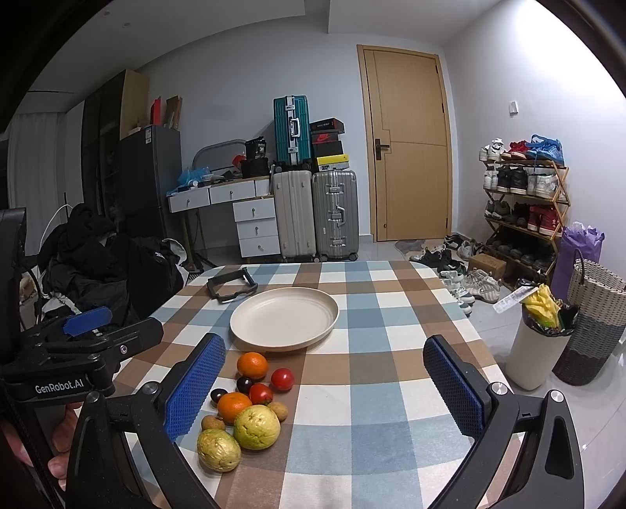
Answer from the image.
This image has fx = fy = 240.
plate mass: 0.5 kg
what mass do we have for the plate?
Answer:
The plate's mass is 0.5 kg.
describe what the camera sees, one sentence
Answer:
A gripper with blue pads is over a checkered tablecloth holding an empty plate and a group of fruits, with suitcases, a desk, a door and shoes in the room behind.
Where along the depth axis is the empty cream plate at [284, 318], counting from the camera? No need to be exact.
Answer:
471 millimeters
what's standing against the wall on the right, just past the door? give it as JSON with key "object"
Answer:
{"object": "shoe rack"}
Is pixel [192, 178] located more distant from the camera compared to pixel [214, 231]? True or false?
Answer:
False
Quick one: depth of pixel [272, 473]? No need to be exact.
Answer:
181 millimeters
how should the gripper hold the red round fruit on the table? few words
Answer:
Gently, around its sides, without squeezing hard.
